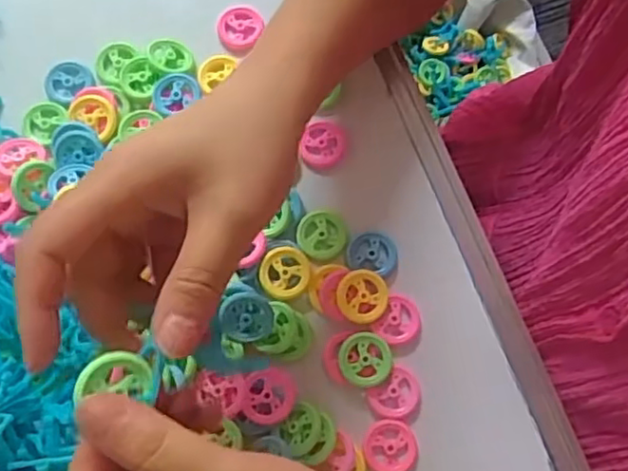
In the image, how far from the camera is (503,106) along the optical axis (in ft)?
1.713

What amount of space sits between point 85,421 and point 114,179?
0.286 ft

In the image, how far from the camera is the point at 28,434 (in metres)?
0.339

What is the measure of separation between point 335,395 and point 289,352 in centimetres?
3.5

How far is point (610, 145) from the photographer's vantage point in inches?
12.35

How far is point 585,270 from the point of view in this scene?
1.120ft

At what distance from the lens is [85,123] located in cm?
39.4

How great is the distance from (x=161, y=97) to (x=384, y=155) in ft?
0.468

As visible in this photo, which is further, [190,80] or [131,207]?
[190,80]

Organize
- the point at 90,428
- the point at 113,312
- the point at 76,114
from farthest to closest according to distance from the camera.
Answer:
the point at 76,114 → the point at 113,312 → the point at 90,428

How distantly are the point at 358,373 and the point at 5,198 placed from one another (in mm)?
227

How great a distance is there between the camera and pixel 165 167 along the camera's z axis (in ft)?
0.823

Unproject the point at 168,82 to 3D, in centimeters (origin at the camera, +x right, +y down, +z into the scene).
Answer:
(-8.9, -9.4, 40.0)

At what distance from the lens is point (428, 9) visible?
39.8 cm

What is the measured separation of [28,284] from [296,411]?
17.1cm

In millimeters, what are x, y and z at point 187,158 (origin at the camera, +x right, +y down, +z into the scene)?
(-49, -30, 254)

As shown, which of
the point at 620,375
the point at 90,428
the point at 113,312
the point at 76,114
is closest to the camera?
the point at 90,428

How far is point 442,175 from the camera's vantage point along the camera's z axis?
1.367 feet

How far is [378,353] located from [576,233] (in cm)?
12.4

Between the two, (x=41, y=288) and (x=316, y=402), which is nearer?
(x=41, y=288)

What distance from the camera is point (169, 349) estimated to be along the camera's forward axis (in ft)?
0.791

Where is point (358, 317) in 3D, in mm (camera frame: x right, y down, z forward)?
(25, 47, 370)

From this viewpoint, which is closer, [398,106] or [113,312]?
[113,312]
